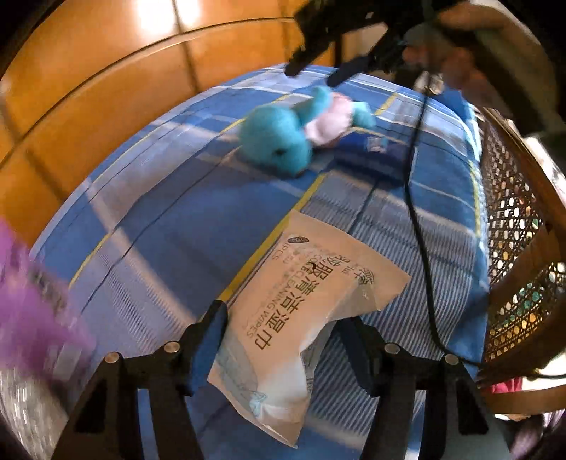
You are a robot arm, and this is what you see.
> Give the depth of the surface at x=359, y=334 relative to the camera.
8.1 cm
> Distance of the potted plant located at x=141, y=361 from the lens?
can't see any potted plant
> Estimate the camera's range to the surface at x=179, y=306.
14.6 cm
> Any dark blue tissue pack in view? (yes/no)
yes
> Give the pixel coordinates of a blue checked bed cover.
x=169, y=219
